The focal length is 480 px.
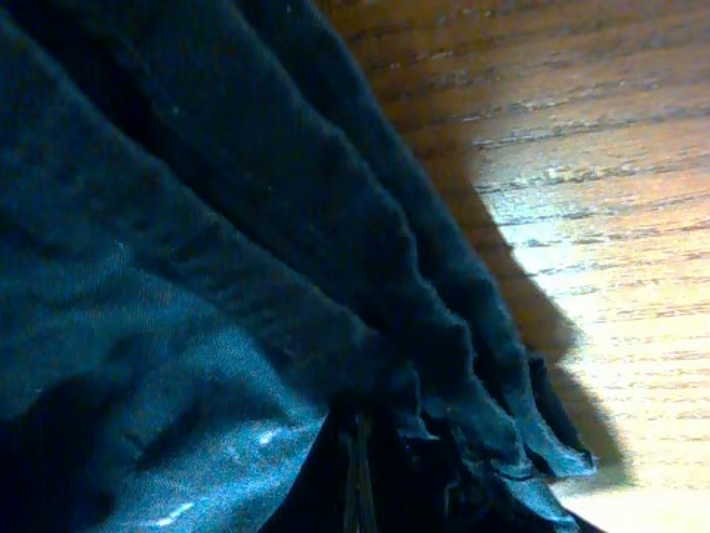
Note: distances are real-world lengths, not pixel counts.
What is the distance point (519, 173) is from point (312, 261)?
1.18 inches

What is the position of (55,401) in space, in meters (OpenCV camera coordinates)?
(-0.057, 0.026, 0.090)

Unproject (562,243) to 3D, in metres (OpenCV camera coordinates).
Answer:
(0.029, -0.003, 0.066)

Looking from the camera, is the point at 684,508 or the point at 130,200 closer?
the point at 130,200

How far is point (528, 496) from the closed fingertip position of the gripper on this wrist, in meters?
0.042

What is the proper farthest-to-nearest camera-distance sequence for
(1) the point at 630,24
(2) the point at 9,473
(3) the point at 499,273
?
(2) the point at 9,473, (3) the point at 499,273, (1) the point at 630,24

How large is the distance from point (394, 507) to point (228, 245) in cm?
4.0

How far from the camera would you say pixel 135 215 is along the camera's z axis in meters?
0.062

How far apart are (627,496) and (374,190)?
98 millimetres

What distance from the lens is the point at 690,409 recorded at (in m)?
0.087

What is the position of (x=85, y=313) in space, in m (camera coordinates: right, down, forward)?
(-0.043, 0.007, 0.075)

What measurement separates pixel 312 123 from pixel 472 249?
2.9cm

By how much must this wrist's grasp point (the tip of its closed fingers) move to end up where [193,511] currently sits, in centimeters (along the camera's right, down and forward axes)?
(-3.7, 2.2, 1.5)

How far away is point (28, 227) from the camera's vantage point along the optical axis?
0.066 meters

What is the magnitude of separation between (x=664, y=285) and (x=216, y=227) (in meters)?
0.064

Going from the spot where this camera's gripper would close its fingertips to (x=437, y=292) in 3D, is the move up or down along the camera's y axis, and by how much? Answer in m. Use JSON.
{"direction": "up", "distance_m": 0.031}

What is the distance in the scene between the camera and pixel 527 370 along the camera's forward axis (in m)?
0.079

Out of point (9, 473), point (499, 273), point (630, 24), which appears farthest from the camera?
point (9, 473)

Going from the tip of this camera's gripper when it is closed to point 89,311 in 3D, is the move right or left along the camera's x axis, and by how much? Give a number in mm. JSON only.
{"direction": "left", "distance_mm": 41}

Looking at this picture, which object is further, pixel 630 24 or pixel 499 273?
pixel 499 273

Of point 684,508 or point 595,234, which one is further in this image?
point 684,508

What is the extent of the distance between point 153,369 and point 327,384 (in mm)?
31

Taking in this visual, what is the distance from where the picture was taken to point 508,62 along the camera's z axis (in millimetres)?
52

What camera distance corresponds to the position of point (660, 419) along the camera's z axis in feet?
0.293

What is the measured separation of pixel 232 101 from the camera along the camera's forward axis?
0.178 ft

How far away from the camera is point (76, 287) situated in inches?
2.83

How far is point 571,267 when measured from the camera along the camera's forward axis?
69 millimetres
